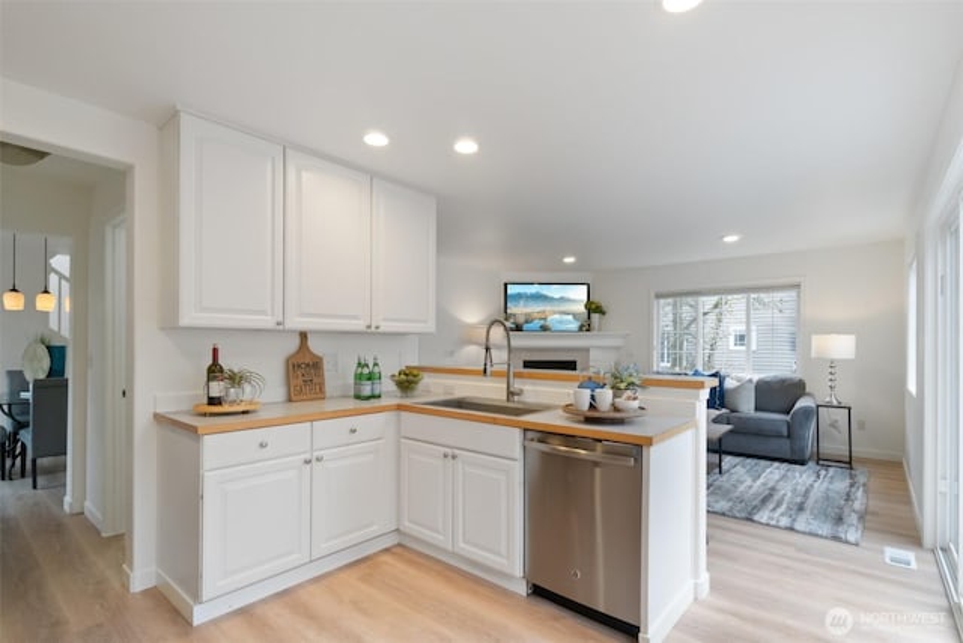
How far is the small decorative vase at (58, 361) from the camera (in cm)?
569.9
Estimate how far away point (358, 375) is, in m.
3.137
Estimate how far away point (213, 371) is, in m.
2.441
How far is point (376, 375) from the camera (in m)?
3.201
